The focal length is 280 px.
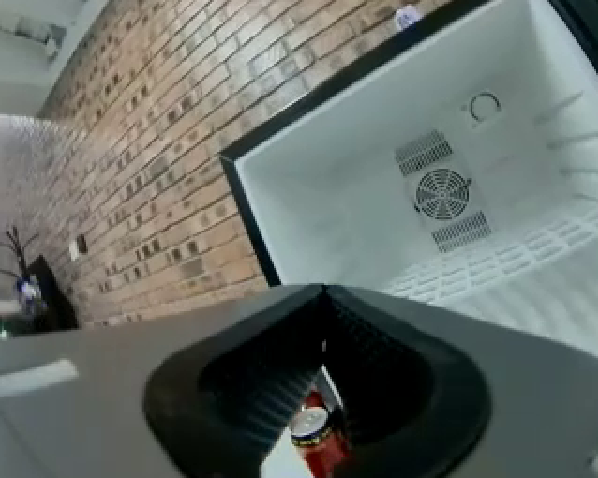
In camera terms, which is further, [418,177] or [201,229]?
[201,229]

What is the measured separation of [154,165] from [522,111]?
1064 mm

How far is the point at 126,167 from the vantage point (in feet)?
3.397

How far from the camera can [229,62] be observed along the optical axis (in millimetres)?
708

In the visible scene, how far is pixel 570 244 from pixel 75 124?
185.2 cm

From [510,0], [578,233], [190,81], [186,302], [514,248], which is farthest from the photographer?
[186,302]

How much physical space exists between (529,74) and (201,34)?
91.0 centimetres

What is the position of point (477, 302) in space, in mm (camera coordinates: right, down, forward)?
(206, 86, 311)

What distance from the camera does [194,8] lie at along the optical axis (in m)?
0.723

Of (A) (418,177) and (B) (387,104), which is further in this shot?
(A) (418,177)

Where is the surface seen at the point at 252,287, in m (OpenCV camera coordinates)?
(-0.135, 0.143, 0.851)

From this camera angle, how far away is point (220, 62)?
722 mm

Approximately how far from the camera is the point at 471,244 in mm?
421

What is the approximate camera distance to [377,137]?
16.94 inches

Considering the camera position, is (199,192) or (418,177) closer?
(418,177)

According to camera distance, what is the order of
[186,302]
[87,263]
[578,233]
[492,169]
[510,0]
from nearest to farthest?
[510,0], [578,233], [492,169], [186,302], [87,263]

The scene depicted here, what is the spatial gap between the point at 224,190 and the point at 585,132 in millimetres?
809

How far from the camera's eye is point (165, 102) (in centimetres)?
86.1

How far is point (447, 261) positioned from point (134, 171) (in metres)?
1.089

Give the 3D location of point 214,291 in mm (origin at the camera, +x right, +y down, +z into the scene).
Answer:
(-268, 173, 932)

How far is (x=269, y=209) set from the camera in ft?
1.171

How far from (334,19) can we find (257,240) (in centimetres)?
57.3

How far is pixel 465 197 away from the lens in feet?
1.319
